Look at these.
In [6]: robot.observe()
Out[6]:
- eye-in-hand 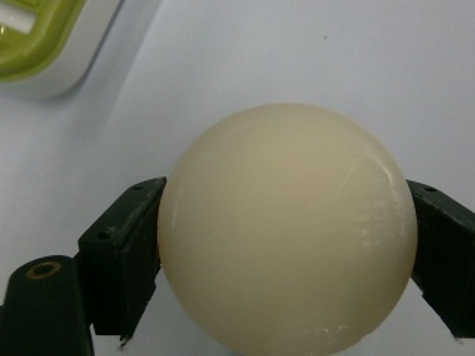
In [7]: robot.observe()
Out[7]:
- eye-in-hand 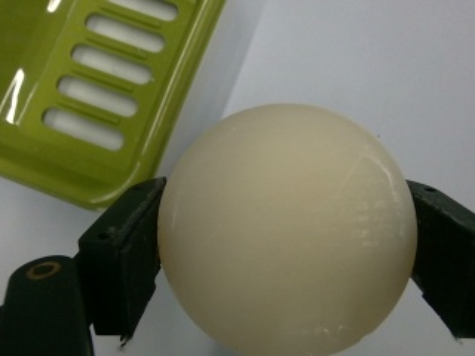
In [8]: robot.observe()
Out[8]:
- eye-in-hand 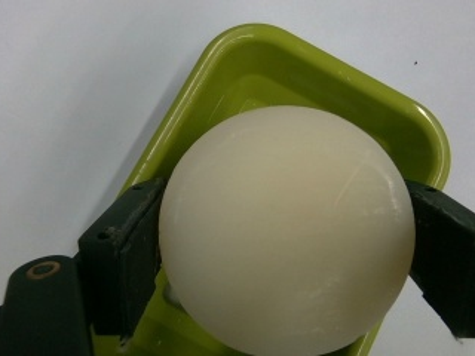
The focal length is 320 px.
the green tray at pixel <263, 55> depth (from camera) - 12cm.
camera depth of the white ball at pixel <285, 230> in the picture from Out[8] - 7cm.
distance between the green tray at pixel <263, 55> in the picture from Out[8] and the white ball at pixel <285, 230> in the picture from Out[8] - 7cm.
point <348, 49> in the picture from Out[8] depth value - 15cm.
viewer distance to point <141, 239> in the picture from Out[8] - 8cm.
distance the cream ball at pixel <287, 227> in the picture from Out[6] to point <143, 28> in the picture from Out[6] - 12cm.
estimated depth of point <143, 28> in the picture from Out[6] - 15cm.
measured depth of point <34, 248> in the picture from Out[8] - 14cm.
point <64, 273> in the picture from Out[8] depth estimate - 6cm.
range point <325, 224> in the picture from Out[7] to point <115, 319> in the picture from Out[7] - 5cm.
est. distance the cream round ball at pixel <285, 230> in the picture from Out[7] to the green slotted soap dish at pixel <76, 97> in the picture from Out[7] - 13cm.
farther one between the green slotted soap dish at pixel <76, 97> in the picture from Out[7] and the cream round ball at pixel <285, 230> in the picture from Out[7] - The green slotted soap dish.
